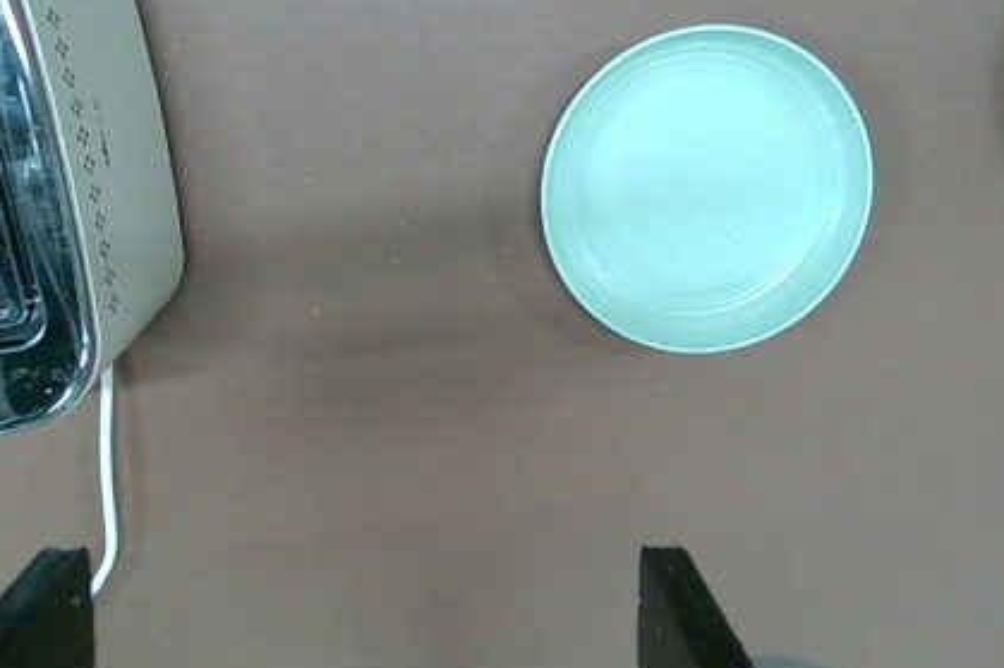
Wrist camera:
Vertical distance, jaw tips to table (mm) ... 417
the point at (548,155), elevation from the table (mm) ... 20
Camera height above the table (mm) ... 565
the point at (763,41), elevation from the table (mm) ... 20
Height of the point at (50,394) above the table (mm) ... 180
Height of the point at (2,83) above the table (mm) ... 183
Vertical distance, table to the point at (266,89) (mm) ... 0
